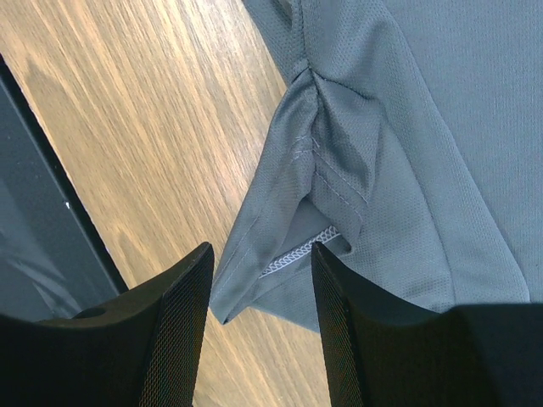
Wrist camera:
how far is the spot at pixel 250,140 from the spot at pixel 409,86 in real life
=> 79 mm.
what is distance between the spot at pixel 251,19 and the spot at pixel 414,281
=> 149 mm.
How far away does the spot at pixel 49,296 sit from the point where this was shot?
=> 245 mm.
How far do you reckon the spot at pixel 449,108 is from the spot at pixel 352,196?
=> 58 mm.
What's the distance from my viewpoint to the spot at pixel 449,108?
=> 148 mm.
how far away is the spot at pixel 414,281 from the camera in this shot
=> 167 mm.
